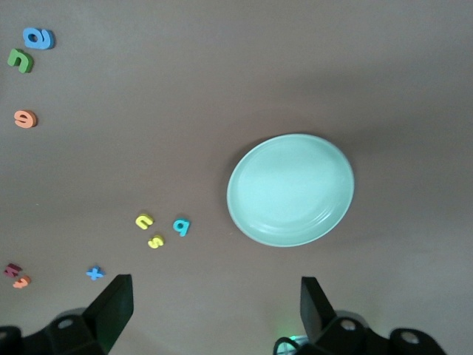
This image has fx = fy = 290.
Operator: Need to align with the pale mint-green plate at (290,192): what's my horizontal and vertical correction?
A. right: 9.8cm, up: 0.1cm B. left: 9.8cm, up: 0.1cm
Robot: A. right: 9.8cm, up: 0.1cm
Operator: Quick check: fingertips to the pale mint-green plate, along the approach axis, how far?
A. 14.9cm B. 30.7cm C. 44.2cm D. 21.4cm
Robot: B. 30.7cm
